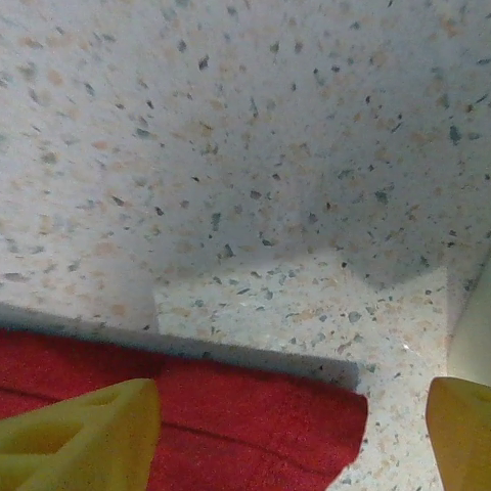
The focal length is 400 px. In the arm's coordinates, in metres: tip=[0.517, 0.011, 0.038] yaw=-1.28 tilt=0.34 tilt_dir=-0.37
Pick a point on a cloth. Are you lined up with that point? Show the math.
Cloth: at (242, 429)
Where the gripper would land: (276, 356)
Error right in the image ≈ -0.011 m
Error up in the image ≈ -0.020 m
Image right, in the arm's axes = (cos(yaw), sin(yaw)) = (cos(-1.28), sin(-1.28)) = (0.287, -0.958)
Image up, in the arm's axes = (-sin(yaw), cos(yaw)) = (0.958, 0.287)
Move = error right × image right + error up × image up = -0.011 × (0.287, -0.958) + (-0.020) × (0.958, 0.287) = (-0.022, 0.005) m
Target = tip + move = (0.517, 0.011) + (-0.022, 0.005) = (0.495, 0.016) m
Distance to move = √((-0.022)² + 0.005²) = 0.023 m
Lined up (within 0.02 m)? 0.023 ≥ 0.02, so no
